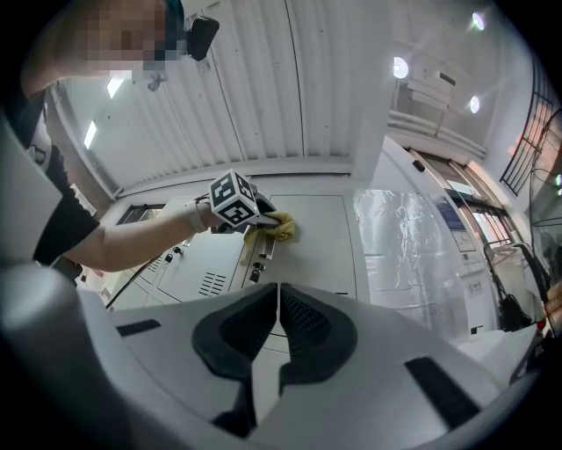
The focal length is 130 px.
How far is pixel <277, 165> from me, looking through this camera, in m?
About 1.35 metres.
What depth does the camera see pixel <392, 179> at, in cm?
About 116 centimetres.
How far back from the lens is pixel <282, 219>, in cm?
About 36 centimetres.
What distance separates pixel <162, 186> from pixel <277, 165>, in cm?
About 221 centimetres.
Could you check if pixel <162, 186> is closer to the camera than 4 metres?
Yep.
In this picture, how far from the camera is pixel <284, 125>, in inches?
About 46 inches.
